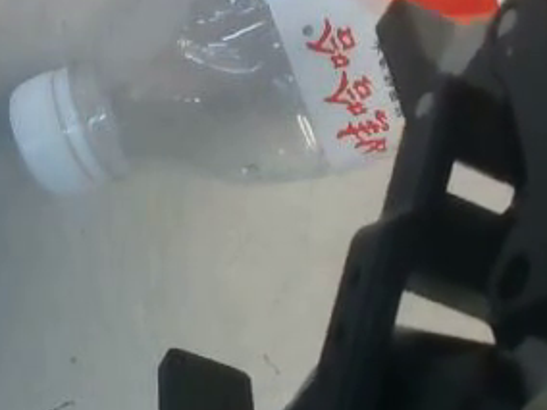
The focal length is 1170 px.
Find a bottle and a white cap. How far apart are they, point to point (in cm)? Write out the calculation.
Bottle: at (245, 74), depth ~ 27.0 cm
White cap: at (49, 128), depth ~ 29.2 cm
Gap in the image plane ~ 4.8 cm
Depth gap = 29.2 - 27.0 = 2.2 cm
Total distance = sqrt(gap in the image plane**2 + depth gap**2) = sqrt(4.8**2 + 2.2**2) = 5.3 cm
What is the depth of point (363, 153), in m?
0.28
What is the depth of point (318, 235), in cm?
36.5
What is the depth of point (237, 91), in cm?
27.3
